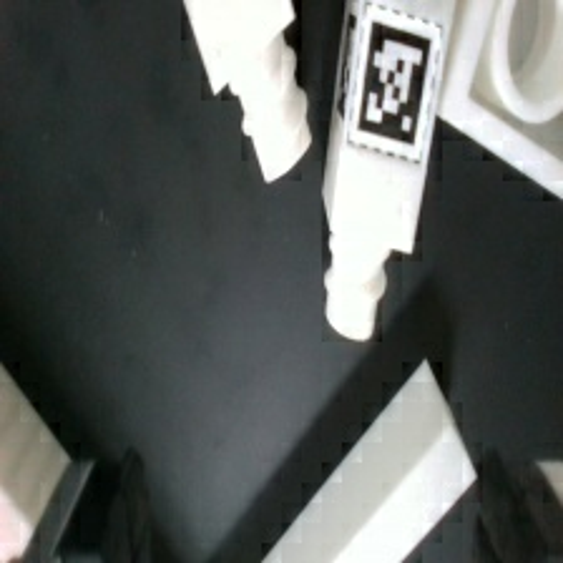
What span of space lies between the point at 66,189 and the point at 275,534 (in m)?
0.137

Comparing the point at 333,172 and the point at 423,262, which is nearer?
the point at 333,172

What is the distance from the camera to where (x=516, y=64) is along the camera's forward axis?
0.158 m

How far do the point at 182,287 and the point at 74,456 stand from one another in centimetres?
7.6

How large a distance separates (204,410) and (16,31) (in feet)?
0.390

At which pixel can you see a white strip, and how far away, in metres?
[415,466], 0.168 metres

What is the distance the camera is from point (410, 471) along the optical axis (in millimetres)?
168

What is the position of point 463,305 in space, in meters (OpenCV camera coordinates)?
(0.082, 0.007, 0.183)

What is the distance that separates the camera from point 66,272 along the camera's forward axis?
17.7 cm

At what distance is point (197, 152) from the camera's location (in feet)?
0.547

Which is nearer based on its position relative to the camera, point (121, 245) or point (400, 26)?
point (400, 26)

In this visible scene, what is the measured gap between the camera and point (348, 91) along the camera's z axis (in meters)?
0.137

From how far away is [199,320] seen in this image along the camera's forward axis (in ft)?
0.601

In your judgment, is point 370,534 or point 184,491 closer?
point 370,534

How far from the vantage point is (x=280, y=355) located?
18.8 centimetres

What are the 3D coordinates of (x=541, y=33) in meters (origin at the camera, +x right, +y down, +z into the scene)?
(0.098, -0.052, 0.151)

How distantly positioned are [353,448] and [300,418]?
0.089 feet

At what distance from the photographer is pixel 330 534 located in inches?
7.13
